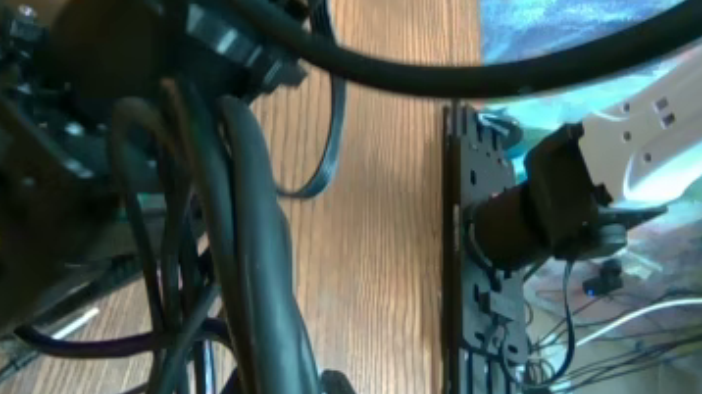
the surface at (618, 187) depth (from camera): 407 mm
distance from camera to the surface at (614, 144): 410 mm
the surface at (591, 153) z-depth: 425 mm
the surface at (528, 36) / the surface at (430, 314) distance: 749 mm
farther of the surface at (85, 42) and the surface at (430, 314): The surface at (430, 314)
